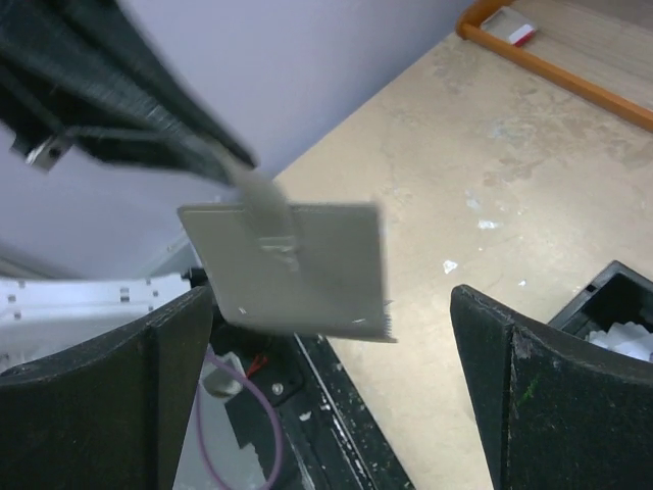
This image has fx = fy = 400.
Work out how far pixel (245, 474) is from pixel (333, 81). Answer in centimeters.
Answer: 59.4
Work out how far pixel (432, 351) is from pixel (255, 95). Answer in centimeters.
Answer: 45.8
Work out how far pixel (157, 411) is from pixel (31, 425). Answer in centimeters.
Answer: 4.4
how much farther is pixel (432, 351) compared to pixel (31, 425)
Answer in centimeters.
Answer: 39.7
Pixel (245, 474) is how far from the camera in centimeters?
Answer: 48.1
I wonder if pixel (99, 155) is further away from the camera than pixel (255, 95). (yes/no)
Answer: No
